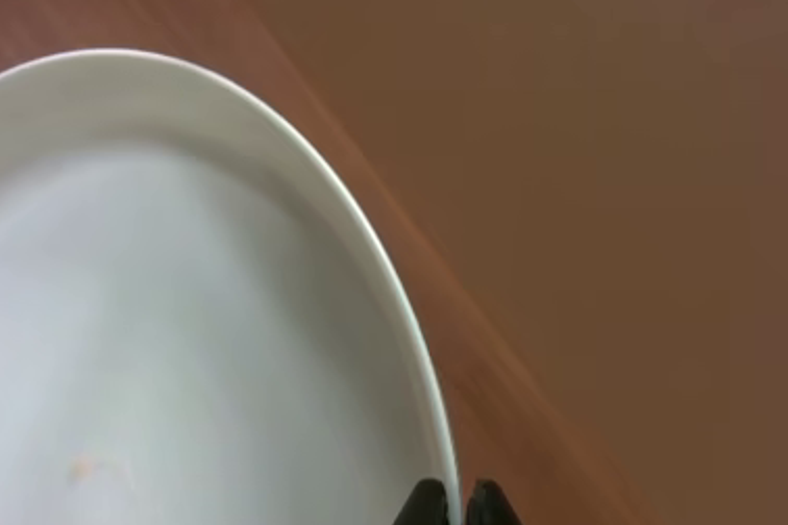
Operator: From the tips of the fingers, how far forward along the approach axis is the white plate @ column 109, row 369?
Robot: ~4.8 cm
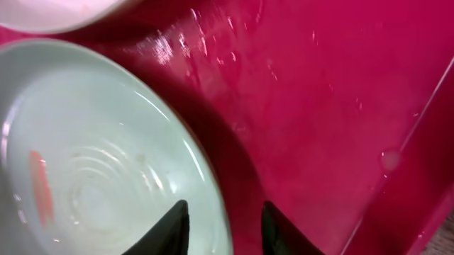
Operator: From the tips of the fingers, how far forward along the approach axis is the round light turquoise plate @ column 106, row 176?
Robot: ~4.2 cm
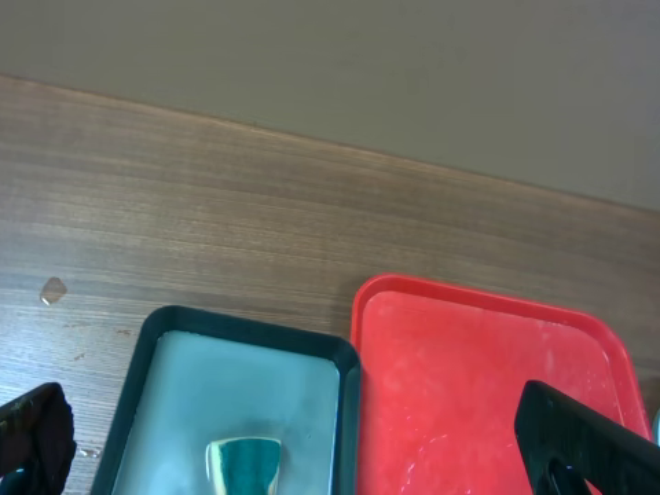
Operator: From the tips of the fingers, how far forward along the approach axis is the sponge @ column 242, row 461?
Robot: ~15.8 cm
